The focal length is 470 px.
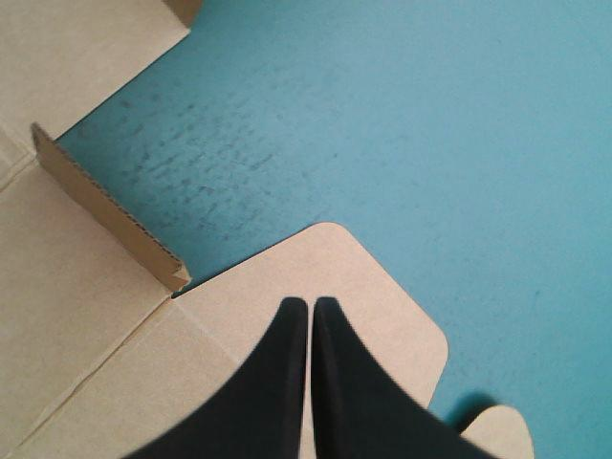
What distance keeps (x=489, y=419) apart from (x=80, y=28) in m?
0.34

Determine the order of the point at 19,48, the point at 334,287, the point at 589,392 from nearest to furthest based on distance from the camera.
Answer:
the point at 19,48, the point at 334,287, the point at 589,392

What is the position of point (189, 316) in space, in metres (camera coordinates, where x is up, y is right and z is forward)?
(-0.061, -0.064, 0.263)

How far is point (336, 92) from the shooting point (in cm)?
28.5

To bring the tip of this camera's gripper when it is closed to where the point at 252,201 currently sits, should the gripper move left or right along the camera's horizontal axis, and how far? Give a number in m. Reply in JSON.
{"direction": "left", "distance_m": 0.031}

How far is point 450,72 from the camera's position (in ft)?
1.01

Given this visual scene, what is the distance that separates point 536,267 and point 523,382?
0.08 metres

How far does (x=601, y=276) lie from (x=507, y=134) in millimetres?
124

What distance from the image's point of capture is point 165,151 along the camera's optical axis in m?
0.26

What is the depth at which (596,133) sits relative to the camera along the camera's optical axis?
33.3 cm

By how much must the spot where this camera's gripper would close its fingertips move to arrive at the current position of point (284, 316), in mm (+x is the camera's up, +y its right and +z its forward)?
(8, -6, -17)

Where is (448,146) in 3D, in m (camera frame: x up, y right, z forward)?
(0.039, 0.093, 0.307)

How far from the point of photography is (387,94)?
11.60 inches

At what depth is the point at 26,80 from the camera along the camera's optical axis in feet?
0.78

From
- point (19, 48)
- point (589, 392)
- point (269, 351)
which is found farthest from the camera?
point (589, 392)

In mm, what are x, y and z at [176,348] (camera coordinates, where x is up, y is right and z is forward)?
(-78, -71, 261)

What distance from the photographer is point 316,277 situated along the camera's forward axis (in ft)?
0.93

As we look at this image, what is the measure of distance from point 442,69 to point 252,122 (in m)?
0.13

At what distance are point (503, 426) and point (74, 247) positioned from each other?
28.9cm

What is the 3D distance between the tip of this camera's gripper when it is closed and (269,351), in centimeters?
3.3

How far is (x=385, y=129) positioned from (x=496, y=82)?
0.284 ft

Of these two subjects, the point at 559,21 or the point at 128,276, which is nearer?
the point at 128,276

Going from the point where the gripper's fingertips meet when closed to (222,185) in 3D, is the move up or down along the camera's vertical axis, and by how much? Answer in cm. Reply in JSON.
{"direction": "up", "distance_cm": 4.4}

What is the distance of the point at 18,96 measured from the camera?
0.778 ft

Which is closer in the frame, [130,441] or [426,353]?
[130,441]

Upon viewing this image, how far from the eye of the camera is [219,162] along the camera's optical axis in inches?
10.48
